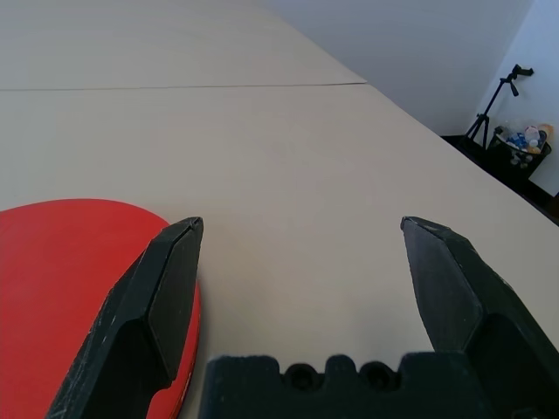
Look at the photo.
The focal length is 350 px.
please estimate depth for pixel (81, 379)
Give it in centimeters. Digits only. 6.1
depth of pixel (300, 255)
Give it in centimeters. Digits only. 18.3
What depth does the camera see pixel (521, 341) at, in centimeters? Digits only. 7.0
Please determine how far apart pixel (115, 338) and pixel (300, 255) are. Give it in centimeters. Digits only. 12.4
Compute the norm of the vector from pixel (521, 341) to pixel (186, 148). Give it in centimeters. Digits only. 23.3
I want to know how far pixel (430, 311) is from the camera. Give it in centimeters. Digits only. 10.0
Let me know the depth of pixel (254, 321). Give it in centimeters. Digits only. 15.1
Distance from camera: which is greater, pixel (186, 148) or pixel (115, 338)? pixel (186, 148)
